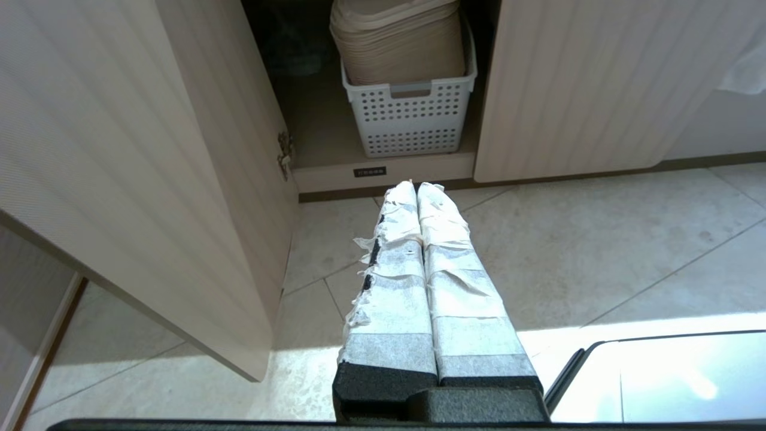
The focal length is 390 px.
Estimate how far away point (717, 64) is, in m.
0.656
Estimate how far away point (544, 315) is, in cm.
74.7
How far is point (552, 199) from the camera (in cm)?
90.2
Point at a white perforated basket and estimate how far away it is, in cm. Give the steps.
Position in the image: (408, 123)
Opposite edges: (355, 120), (473, 82)
Size in the image = sqrt((473 - 355)**2 + (120 - 82)**2) = 124 px
Real size ~ 25.0 cm
Depth = focal length * real size / size in the image = 390 * 25.0 / 124 = 78.6 cm
